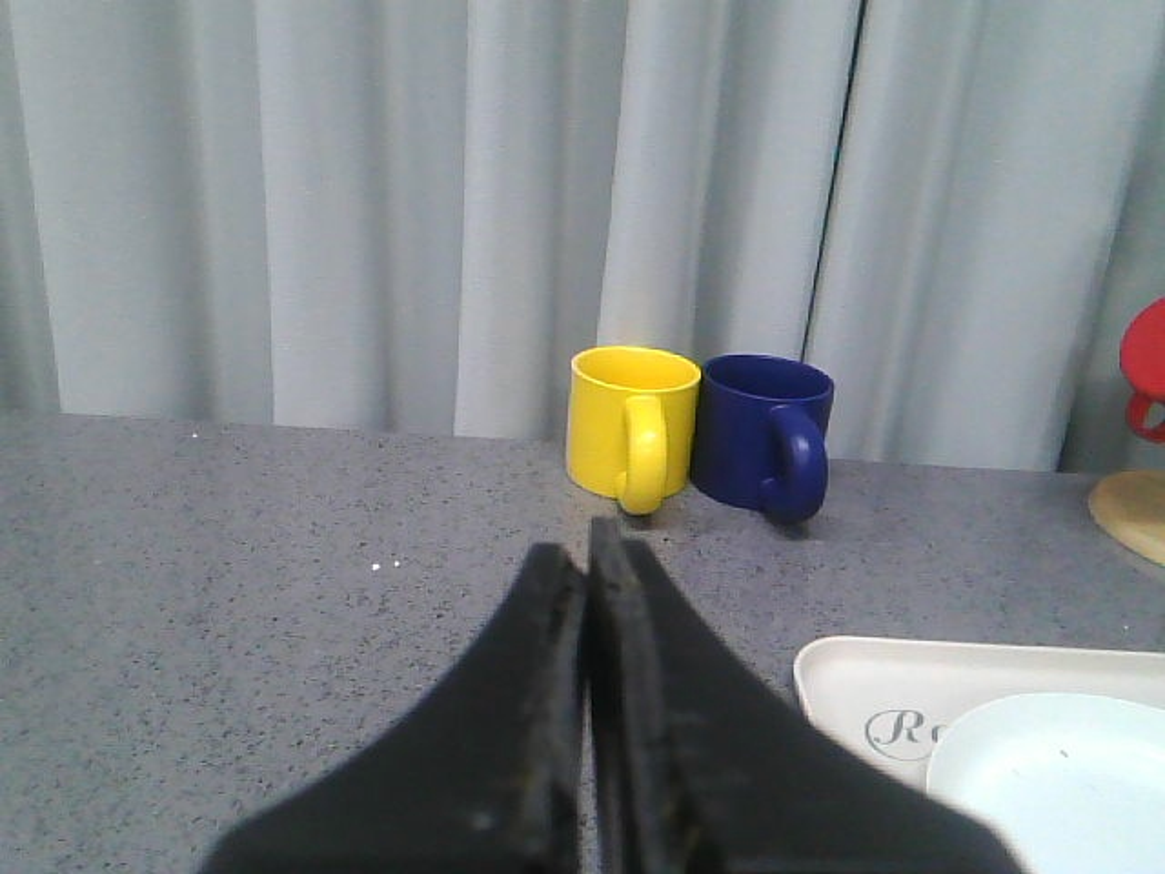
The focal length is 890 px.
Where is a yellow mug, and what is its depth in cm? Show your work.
Pixel: (632, 392)
Edges: (568, 422), (691, 437)
Size in the image = √((691 − 568)² + (437 − 422)²) = 124 px
True size ≈ 8.5 cm
Distance from the camera = focal length × true size / size in the image = 890 × 8.5 / 124 = 61.0 cm
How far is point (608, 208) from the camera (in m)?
0.643
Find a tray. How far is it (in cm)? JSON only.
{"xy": [883, 696], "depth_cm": 42.9}
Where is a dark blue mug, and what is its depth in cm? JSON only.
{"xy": [761, 414], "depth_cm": 57.2}
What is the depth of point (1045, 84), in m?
0.589
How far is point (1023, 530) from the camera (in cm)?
60.0
